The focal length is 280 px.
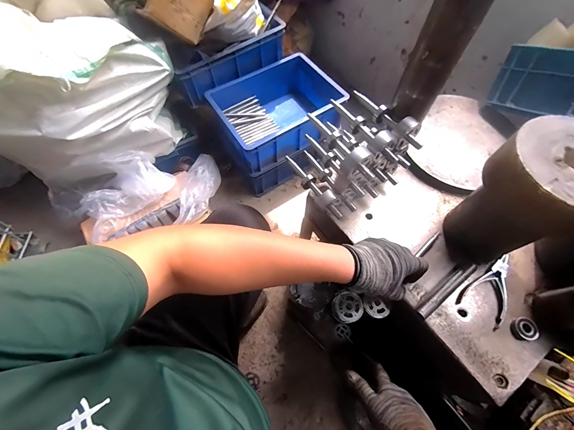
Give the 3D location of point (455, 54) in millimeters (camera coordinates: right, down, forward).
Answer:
(228, -217, 376)

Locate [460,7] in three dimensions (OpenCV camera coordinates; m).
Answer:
(0.204, -0.245, 0.328)

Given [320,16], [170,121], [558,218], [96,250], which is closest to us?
[96,250]

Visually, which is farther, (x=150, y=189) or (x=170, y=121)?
(x=170, y=121)

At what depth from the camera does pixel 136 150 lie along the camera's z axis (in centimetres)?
88.5

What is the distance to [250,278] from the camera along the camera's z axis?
371 mm

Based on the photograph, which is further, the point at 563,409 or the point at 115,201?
the point at 115,201

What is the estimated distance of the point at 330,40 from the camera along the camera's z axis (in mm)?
1230

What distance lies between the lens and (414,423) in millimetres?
369

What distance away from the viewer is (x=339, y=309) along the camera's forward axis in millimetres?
496

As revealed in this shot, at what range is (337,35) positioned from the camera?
1.21 metres

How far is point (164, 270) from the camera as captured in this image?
0.31 m

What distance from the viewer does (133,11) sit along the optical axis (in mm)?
699

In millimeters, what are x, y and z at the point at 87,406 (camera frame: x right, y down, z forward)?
(-140, 134, 193)

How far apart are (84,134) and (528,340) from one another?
1.06 meters

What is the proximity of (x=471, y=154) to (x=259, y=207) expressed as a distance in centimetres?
68.1

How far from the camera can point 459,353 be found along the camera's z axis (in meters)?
0.44

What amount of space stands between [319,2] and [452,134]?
0.92m

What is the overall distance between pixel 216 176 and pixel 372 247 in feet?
2.13

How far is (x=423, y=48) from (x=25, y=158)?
1006mm

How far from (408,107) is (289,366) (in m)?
0.76

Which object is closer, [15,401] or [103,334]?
[15,401]

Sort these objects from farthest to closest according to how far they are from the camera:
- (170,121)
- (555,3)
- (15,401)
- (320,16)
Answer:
(320,16) > (170,121) > (555,3) > (15,401)
